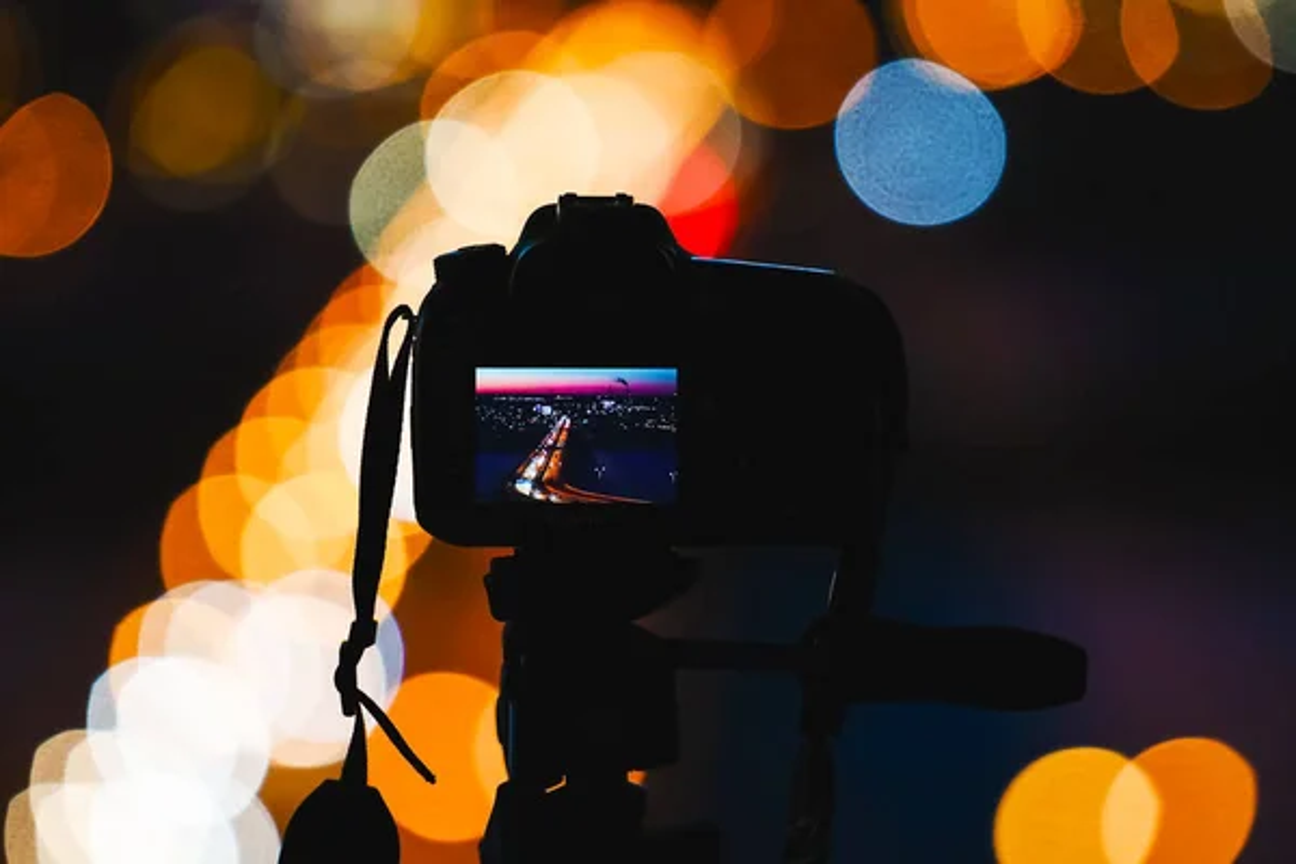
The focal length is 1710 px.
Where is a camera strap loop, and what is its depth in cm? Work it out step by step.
Location: (376, 543)
Opposite edges: (359, 776), (394, 309)
Apparent size = sqrt((394 - 359)^2 + (776 - 309)^2) = 468 px
True size: about 12.7 cm
Distance = focal length * true size / apparent size = 1710 * 12.7 / 468 = 46.4 cm
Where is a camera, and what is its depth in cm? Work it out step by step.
Location: (649, 389)
Opposite edges: (415, 372), (903, 411)
Apparent size = sqrt((903 - 415)^2 + (411 - 372)^2) = 490 px
True size: about 13.1 cm
Distance = focal length * true size / apparent size = 1710 * 13.1 / 490 = 45.7 cm
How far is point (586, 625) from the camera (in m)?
0.452
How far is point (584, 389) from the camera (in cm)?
45.8
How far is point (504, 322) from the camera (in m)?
0.455
